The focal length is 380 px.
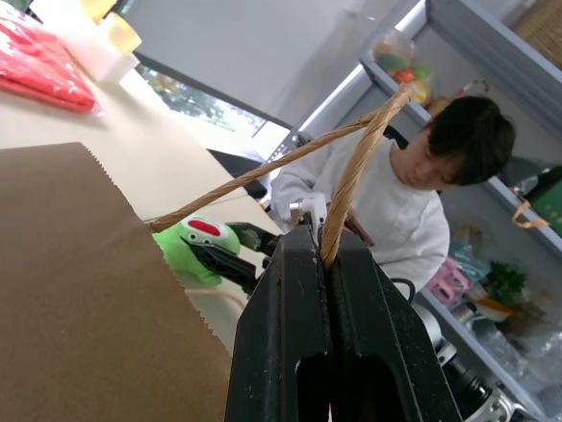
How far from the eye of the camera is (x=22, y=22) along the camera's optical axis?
19.08 inches

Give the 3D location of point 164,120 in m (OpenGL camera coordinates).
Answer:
(-0.206, 0.158, -0.668)

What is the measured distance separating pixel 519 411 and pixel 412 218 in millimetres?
650

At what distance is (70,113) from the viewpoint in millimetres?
456

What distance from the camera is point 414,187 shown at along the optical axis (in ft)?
3.085

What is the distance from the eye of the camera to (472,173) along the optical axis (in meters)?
0.860

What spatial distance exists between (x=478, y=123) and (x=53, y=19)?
0.821 m

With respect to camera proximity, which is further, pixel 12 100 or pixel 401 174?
pixel 401 174

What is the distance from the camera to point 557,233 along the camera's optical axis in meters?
1.217

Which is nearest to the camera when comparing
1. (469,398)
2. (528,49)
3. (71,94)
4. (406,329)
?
(406,329)

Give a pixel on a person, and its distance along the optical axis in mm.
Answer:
(421,196), 952 mm

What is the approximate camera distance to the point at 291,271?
0.070 meters

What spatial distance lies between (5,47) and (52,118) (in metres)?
0.087

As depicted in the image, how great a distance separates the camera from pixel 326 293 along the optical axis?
0.071 m

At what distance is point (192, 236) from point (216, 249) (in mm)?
26

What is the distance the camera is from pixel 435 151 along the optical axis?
0.870 m

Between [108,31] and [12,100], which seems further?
[108,31]

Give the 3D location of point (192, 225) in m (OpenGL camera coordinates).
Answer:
(-0.088, -0.015, -0.379)
